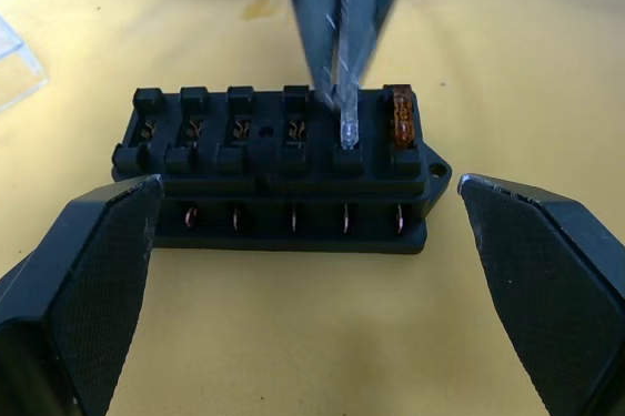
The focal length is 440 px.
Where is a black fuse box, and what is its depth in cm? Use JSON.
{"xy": [259, 174], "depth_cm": 11.9}
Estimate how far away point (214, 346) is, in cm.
12.0
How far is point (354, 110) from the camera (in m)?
0.12
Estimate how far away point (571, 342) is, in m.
0.07
